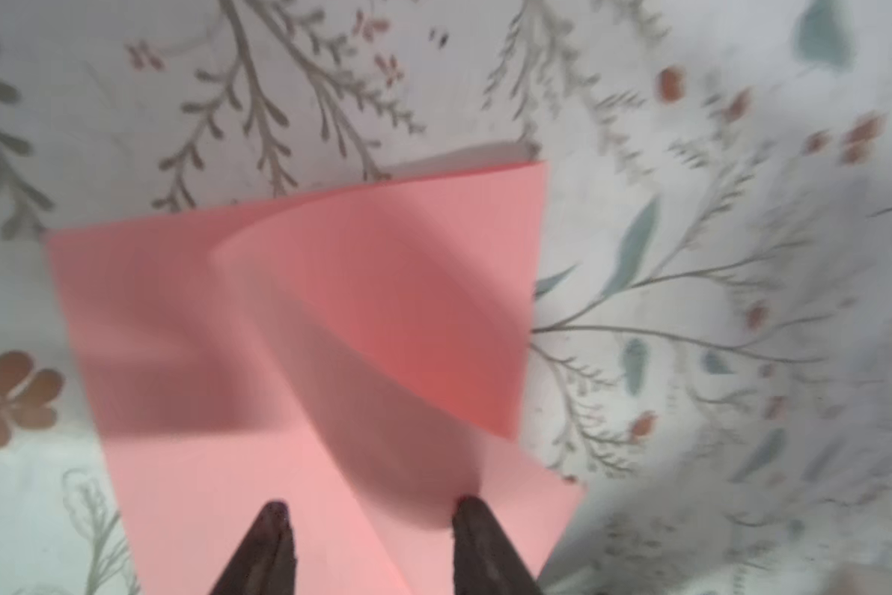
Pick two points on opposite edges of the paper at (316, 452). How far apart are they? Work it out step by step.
Physical size ≈ 9.8 cm
Edge pixels: (112, 481), (517, 425)
Size in pixels = √((517 - 112)² + (481 - 425)²) = 409 px
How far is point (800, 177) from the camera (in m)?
0.15
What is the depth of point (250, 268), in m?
0.10
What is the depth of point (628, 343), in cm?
14.8
